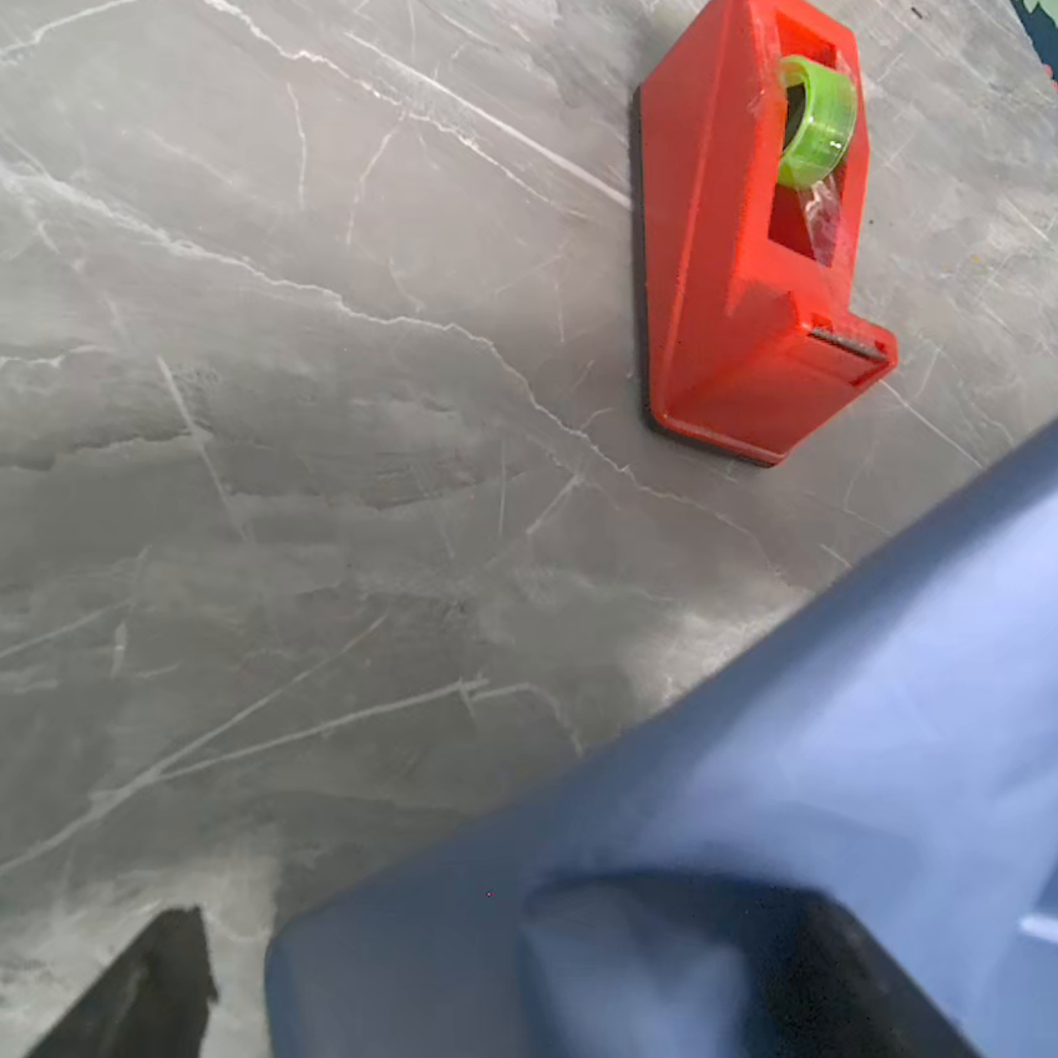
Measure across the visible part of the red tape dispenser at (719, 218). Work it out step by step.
True size ≈ 7.8 cm
Edge pixels: (641, 221), (863, 213)
Size in pixels = √((863 - 641)² + (221 - 213)²) = 222 px
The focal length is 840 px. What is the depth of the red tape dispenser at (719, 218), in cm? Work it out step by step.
Distance = focal length · true size / size in pixels = 840 · 7.8 / 222 = 29.5 cm
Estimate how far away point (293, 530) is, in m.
0.223
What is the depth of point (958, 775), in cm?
8.5
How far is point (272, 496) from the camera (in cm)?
22.3
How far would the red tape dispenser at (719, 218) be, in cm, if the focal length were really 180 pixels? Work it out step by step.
Distance = focal length · true size / size in pixels = 180 · 7.8 / 222 = 6.3 cm
